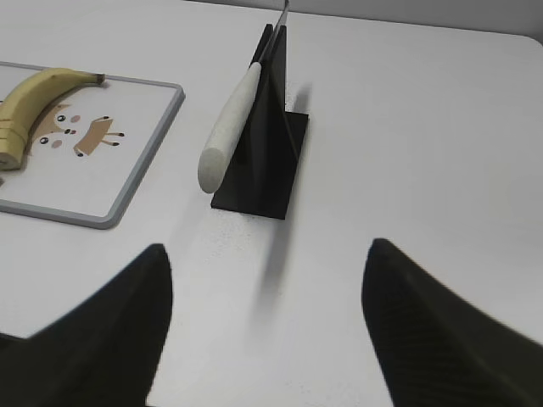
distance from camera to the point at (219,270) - 15.2 in.
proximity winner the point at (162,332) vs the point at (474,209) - The point at (162,332).
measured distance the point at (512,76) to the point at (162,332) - 23.7 in.
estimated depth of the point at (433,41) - 24.0 in.
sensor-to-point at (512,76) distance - 22.1 in.
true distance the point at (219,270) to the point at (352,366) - 5.6 in.
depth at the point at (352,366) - 13.1 in.
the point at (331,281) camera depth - 14.9 in.
